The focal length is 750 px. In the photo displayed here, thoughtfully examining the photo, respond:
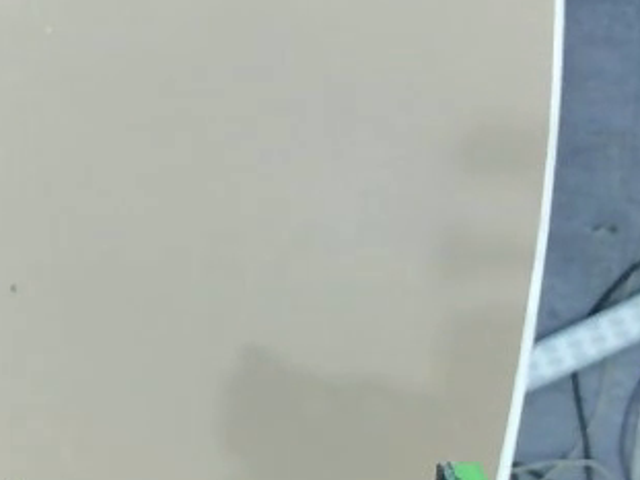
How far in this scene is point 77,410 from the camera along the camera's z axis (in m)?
0.268

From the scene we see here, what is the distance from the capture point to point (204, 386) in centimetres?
26.0

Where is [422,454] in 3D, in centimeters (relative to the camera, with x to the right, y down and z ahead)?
(3.7, 7.3, 25.1)

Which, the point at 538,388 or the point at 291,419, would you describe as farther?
the point at 538,388

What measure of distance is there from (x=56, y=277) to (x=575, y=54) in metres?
0.947

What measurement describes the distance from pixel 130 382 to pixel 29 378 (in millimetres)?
43

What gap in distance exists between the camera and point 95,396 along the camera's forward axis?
26.6cm

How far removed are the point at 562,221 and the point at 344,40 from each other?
2.968ft

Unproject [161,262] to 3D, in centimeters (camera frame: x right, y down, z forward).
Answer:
(-5.5, 0.8, 25.8)

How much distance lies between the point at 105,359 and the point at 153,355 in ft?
0.063

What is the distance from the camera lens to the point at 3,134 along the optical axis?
26.2 cm

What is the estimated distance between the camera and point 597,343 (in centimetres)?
109.3

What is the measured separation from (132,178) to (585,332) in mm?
974

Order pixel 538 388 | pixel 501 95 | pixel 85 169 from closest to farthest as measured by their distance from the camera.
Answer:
pixel 501 95 < pixel 85 169 < pixel 538 388

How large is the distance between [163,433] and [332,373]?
0.067m

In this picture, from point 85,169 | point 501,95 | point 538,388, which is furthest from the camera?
point 538,388

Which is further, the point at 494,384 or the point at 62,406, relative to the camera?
the point at 62,406

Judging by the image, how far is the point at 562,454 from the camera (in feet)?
3.659

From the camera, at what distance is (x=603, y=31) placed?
3.351ft

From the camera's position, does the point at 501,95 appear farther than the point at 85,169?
No

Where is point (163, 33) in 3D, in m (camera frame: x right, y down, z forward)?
(-0.053, -0.073, 0.251)

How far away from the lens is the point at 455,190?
242 mm

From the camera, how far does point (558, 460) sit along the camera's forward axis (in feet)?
3.666
